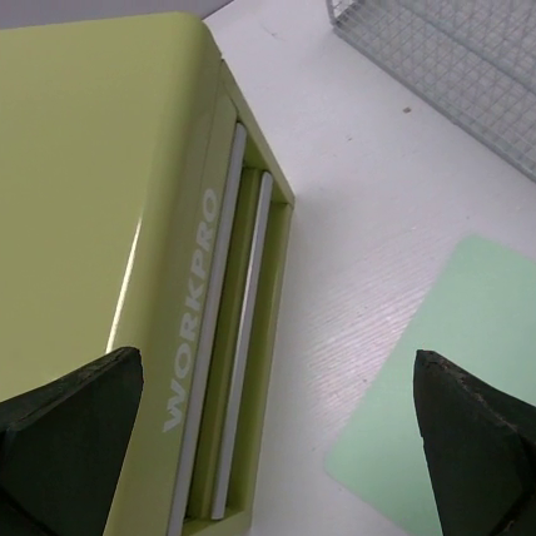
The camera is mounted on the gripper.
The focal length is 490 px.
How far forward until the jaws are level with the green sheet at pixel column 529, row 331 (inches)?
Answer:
5.3
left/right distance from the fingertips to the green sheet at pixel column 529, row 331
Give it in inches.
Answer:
7.1 to the right
